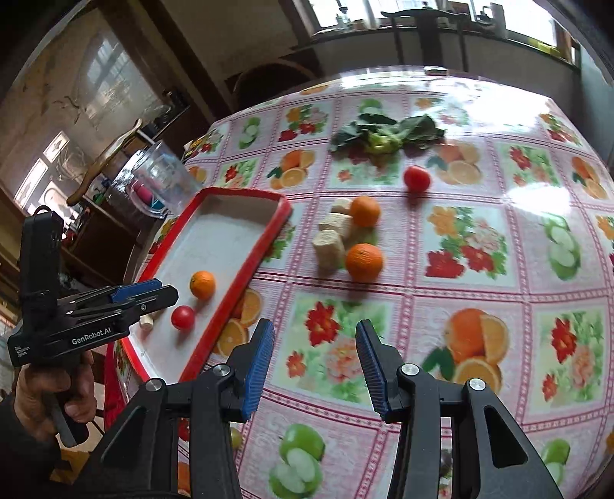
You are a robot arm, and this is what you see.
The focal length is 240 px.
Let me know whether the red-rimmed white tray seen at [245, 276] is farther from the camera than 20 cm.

Yep

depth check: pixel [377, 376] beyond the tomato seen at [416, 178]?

Nope

